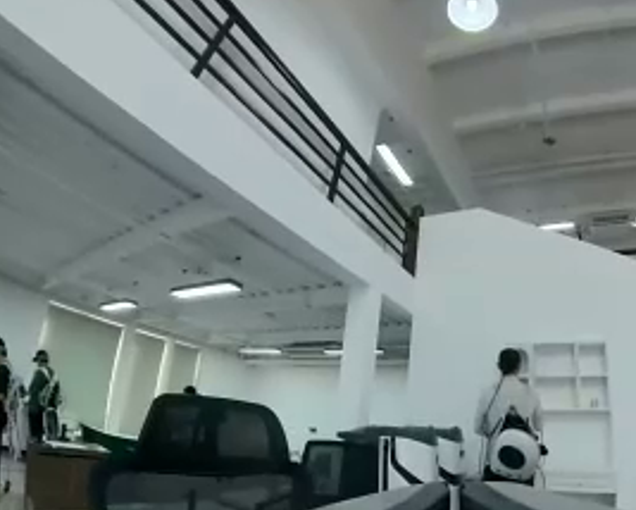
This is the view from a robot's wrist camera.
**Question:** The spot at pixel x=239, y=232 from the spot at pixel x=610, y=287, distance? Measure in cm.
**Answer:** 344 cm

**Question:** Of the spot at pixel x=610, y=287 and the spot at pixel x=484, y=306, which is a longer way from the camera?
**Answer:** the spot at pixel x=484, y=306

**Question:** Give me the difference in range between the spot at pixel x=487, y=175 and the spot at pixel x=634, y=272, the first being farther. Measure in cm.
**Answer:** 419 cm

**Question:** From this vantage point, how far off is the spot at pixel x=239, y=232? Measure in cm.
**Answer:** 330 cm

